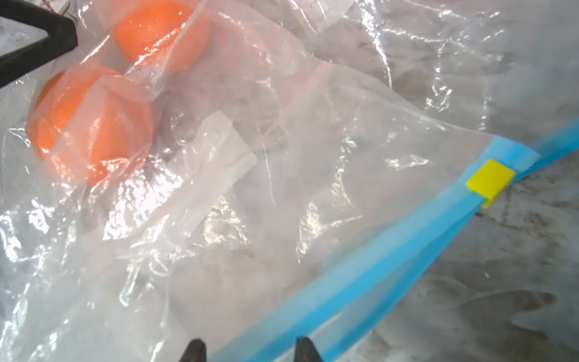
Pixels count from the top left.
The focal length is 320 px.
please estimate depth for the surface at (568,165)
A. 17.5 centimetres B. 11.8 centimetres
A
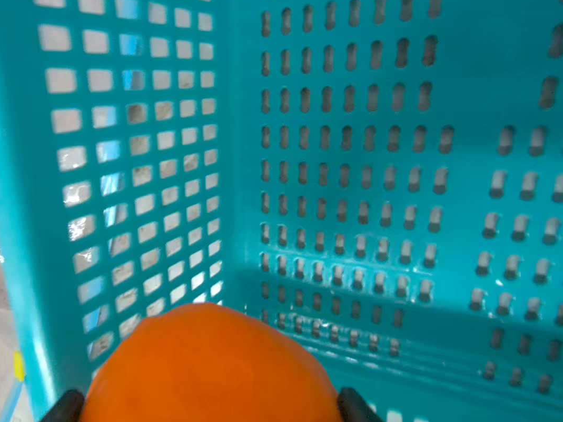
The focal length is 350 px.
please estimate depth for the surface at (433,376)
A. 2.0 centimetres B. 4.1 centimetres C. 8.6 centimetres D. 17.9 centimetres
D
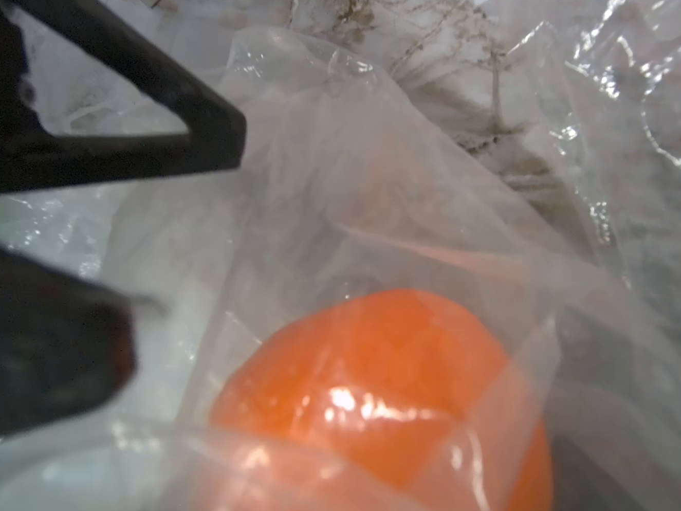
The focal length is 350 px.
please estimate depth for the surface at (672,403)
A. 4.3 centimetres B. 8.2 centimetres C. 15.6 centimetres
B
